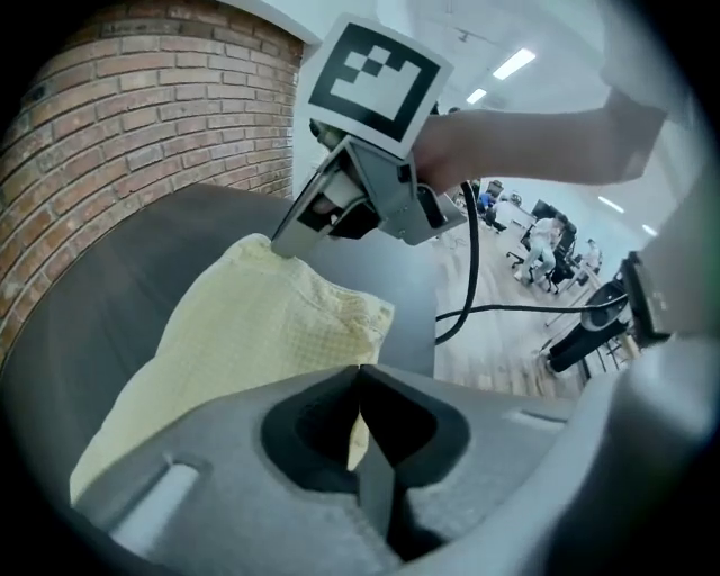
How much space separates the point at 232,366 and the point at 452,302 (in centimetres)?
162.4

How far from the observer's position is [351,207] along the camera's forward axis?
121mm

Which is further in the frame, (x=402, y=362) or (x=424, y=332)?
(x=424, y=332)

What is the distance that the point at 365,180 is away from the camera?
0.091m

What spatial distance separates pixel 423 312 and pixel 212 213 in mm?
455

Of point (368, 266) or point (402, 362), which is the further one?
point (368, 266)

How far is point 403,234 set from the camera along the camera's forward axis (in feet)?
0.473

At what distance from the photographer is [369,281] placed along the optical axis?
231mm

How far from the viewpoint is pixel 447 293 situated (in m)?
1.503

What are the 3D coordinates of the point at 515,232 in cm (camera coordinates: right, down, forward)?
(373.9, -122.1, 315.3)

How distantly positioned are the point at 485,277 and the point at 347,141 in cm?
229.0

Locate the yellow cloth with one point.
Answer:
(259, 338)

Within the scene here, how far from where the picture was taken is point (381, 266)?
0.259 m

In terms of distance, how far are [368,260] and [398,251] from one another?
0.228ft

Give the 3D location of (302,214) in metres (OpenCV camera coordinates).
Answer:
(-0.042, -0.050, 0.115)

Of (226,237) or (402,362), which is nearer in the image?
(402,362)

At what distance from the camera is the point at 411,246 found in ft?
1.048

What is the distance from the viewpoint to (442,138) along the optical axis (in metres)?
0.085
